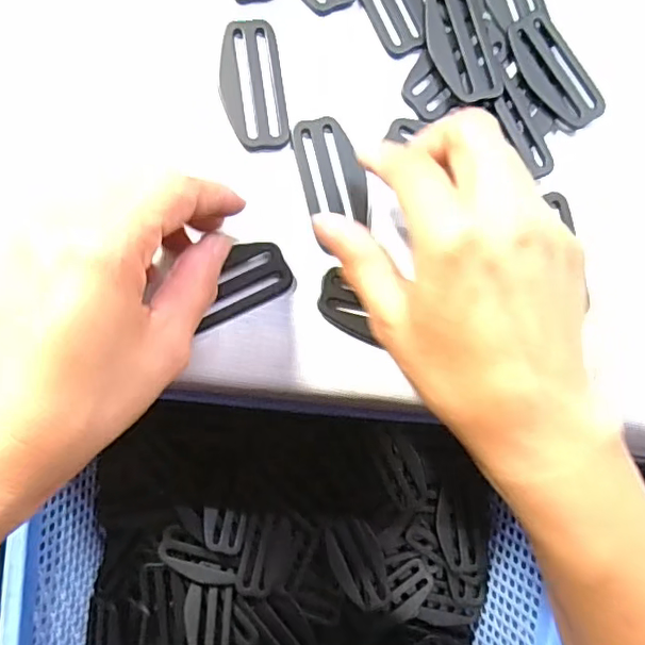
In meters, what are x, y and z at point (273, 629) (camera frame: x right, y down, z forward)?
(-0.032, 0.196, 0.368)

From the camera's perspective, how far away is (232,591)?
367mm

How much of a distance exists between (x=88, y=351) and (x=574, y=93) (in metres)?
0.250

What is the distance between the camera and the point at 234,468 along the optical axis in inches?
14.36

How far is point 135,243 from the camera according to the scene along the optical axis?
0.616 ft

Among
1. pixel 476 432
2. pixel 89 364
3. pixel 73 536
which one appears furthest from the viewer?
pixel 73 536

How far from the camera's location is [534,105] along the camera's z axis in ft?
0.942

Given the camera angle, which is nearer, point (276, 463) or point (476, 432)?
point (476, 432)

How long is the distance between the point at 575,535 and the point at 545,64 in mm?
218

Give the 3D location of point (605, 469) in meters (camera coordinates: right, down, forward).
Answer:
(0.099, 0.052, 0.204)

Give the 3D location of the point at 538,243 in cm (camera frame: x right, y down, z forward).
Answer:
(7.1, -2.6, 19.7)

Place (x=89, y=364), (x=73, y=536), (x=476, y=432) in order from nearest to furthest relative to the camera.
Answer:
1. (x=89, y=364)
2. (x=476, y=432)
3. (x=73, y=536)

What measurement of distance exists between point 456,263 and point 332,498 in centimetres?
22.7

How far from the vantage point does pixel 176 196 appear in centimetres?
20.4

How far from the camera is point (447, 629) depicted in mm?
384

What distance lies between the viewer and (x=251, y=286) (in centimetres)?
26.7

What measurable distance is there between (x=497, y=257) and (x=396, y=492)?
0.230 meters

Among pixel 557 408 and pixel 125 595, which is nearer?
pixel 557 408

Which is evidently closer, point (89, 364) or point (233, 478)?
point (89, 364)

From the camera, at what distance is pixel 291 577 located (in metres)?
0.366

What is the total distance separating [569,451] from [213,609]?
0.263 meters

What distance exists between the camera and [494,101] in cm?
28.5

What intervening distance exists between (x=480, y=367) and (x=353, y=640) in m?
0.263
